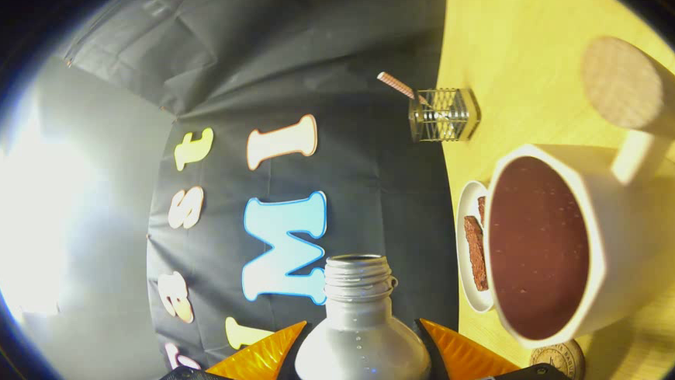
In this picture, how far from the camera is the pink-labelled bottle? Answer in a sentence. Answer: I don't see the pink-labelled bottle anywhere in the frame.
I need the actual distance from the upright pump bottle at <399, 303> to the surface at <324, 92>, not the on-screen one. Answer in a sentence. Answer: I don't see any upright pump bottle in this image.
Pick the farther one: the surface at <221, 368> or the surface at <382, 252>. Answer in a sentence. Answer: When the surface at <221, 368> and the surface at <382, 252> are compared by camera distance, the farther is the surface at <382, 252>.
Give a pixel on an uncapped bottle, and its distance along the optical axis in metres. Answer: <363, 367>, 0.072 m
